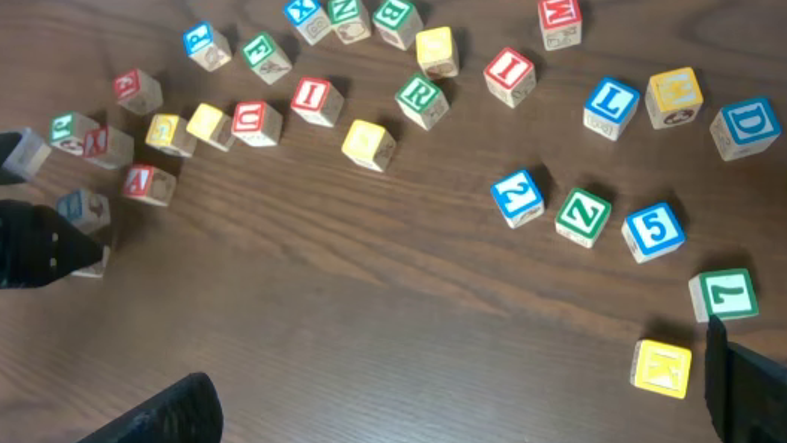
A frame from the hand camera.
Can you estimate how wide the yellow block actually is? 1.4 inches
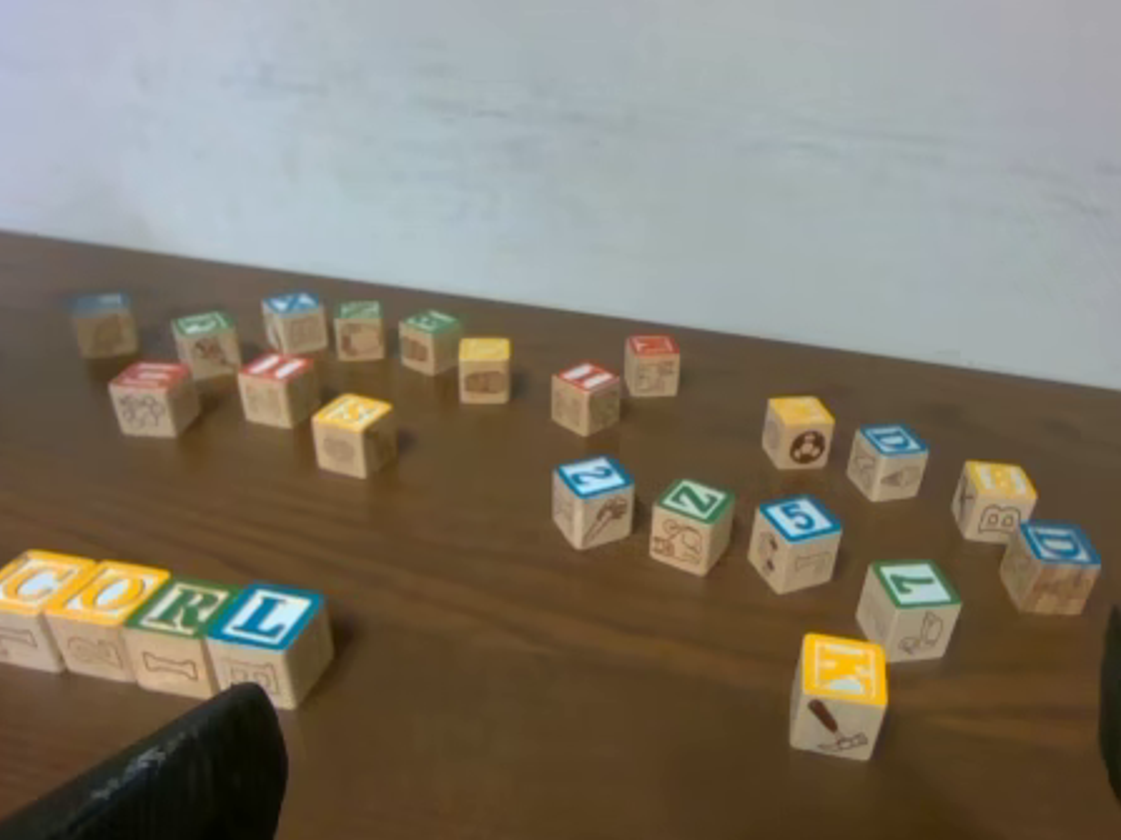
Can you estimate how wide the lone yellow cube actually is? 1.3 inches
